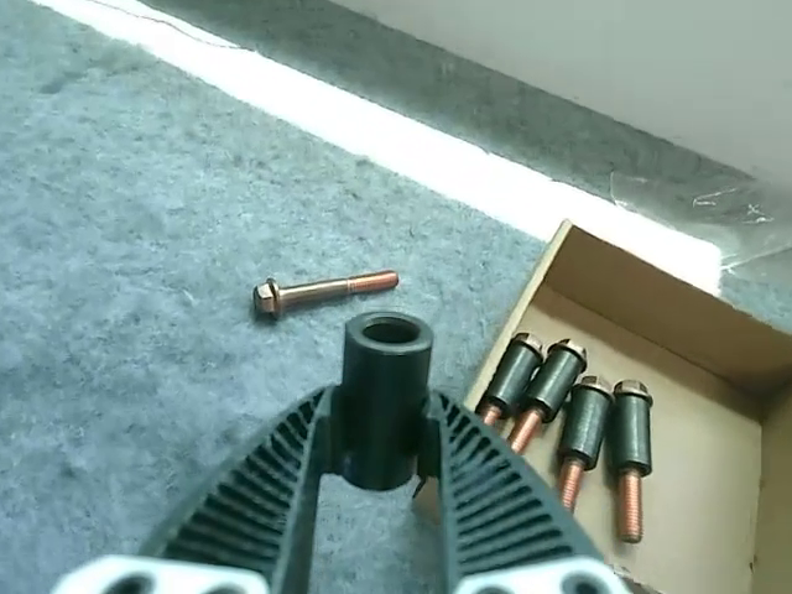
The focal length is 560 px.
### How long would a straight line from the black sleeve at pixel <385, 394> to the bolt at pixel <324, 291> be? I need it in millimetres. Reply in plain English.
The estimated distance from the bolt at pixel <324, 291> to the black sleeve at pixel <385, 394> is 170 mm.

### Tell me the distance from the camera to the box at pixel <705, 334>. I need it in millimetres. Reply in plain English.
The box at pixel <705, 334> is at a depth of 296 mm.

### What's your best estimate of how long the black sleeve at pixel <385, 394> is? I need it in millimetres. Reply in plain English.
The longest visible dimension of the black sleeve at pixel <385, 394> is 41 mm.

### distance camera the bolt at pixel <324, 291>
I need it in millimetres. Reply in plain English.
The bolt at pixel <324, 291> appears at a camera distance of 281 mm.

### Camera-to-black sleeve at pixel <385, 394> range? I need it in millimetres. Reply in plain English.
Relative to the camera, the black sleeve at pixel <385, 394> sits at a depth of 117 mm.

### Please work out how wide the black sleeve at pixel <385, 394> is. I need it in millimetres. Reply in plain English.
The breadth of the black sleeve at pixel <385, 394> is about 18 mm.

